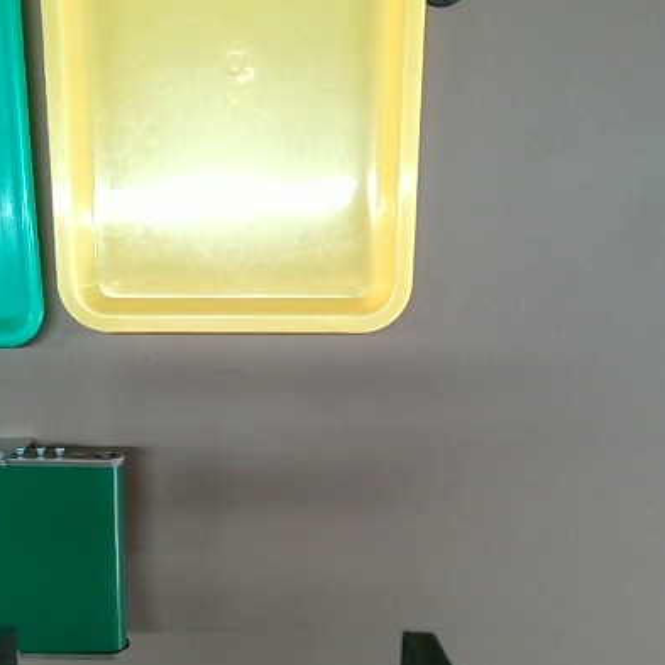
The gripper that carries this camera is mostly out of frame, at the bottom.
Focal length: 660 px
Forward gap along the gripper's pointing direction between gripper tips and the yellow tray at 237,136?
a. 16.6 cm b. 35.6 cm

b. 35.6 cm

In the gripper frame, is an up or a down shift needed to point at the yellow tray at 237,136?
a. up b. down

a. up

